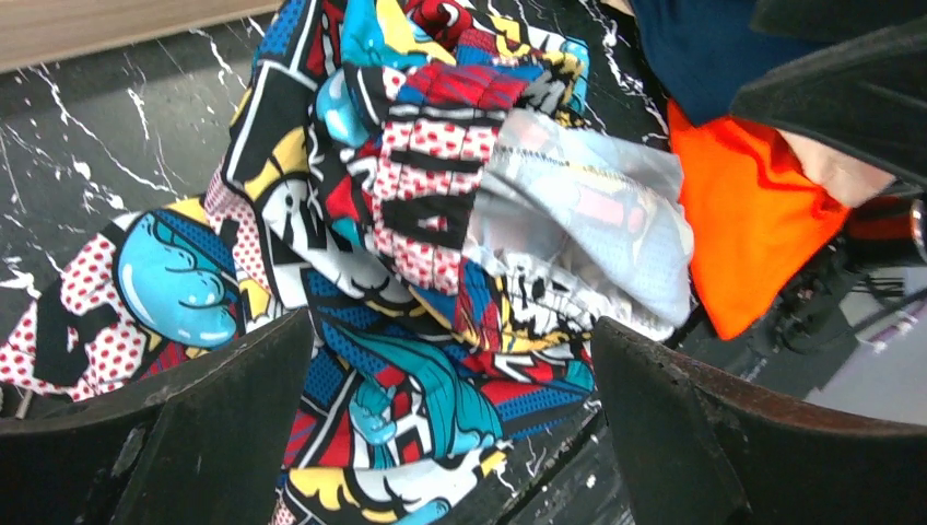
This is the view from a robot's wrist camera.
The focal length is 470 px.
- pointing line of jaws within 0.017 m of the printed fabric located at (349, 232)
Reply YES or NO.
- NO.
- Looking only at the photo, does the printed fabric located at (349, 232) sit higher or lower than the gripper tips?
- Higher.
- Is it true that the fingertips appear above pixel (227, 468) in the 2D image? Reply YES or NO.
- YES.
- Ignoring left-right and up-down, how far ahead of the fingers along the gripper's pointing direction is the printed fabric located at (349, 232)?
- ~4.4 cm.
